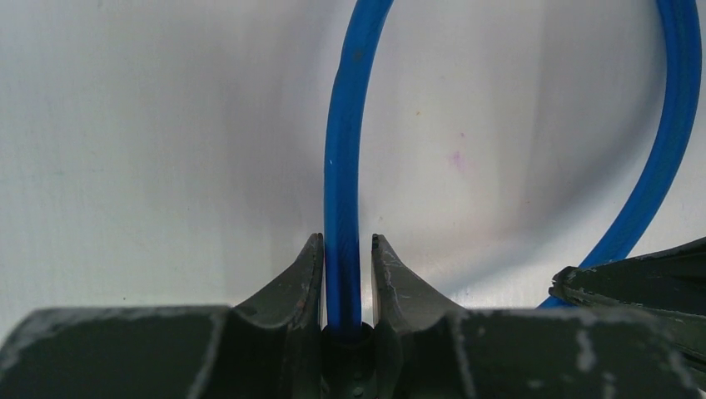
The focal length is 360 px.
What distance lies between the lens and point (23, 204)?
0.444ft

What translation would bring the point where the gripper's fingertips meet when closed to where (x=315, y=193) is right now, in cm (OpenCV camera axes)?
(-1.6, -2.1, 0.6)

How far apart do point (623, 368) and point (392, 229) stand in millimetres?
134

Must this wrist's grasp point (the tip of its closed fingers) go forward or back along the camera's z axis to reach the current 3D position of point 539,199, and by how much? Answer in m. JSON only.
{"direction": "forward", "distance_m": 0.028}

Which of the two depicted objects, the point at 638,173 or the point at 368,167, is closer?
the point at 368,167

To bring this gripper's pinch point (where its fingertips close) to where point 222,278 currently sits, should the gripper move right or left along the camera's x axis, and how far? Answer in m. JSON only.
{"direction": "left", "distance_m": 0.055}

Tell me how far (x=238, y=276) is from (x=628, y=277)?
15.8cm

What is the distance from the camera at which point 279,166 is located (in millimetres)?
151

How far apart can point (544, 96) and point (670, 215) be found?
0.103 metres

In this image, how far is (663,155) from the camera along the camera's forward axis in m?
0.171

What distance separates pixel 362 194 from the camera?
16.0 cm

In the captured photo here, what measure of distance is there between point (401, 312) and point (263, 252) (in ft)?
0.313

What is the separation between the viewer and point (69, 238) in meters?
0.140

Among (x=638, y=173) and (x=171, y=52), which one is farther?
(x=638, y=173)

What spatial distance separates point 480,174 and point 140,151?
14.8cm

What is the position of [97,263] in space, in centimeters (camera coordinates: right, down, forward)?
(-10.4, 2.5, 14.3)

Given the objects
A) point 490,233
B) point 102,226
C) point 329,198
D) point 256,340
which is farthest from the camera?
point 490,233

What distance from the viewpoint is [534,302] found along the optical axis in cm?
18.5

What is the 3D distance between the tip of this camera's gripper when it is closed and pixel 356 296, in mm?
34

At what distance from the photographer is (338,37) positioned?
0.489 feet

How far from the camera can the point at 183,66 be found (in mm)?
139

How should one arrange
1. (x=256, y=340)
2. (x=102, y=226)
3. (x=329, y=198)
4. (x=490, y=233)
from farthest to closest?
(x=490, y=233), (x=102, y=226), (x=329, y=198), (x=256, y=340)

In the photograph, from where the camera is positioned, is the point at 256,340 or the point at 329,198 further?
the point at 329,198

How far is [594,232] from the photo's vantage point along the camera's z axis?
7.32 inches

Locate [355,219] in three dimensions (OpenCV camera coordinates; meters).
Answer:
(0.000, 0.007, 0.123)

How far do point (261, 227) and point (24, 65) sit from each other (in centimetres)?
10.4

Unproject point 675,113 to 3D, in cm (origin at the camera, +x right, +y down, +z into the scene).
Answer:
(15.6, -4.2, 17.2)
